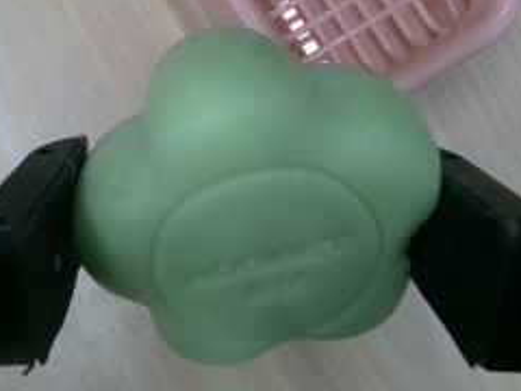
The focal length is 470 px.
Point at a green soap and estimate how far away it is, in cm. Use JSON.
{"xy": [259, 190], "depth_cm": 6.9}
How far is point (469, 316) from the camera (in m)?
0.073
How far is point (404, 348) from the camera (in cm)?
17.1
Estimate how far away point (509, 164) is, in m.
0.176
